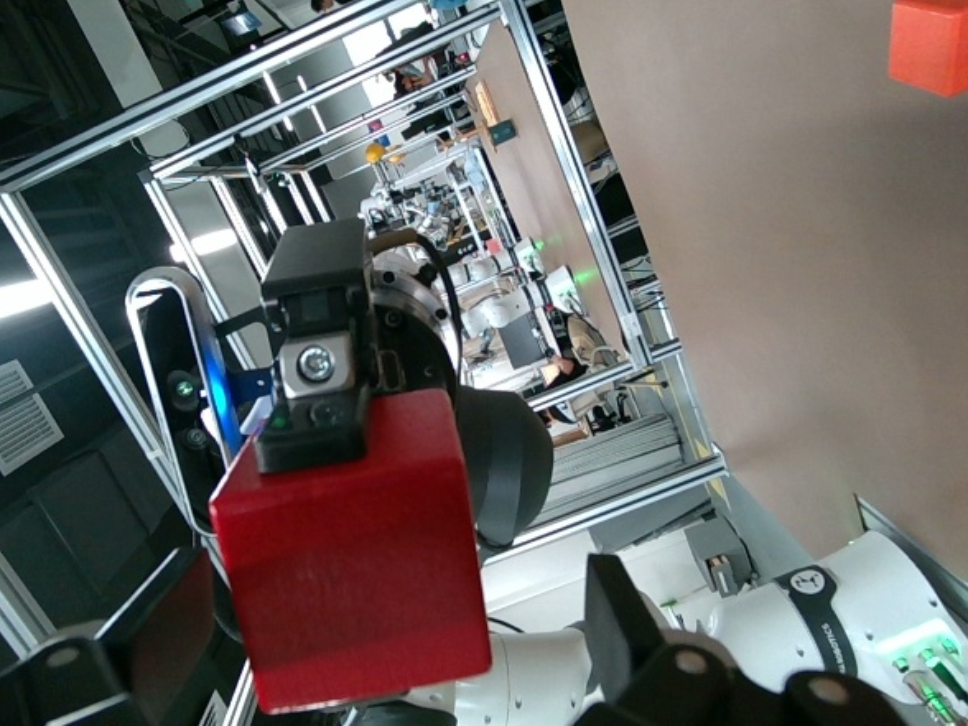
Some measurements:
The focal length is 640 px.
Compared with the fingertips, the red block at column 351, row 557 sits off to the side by 1.0 centimetres left.
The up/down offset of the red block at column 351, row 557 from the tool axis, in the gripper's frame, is 1.5 centimetres up.
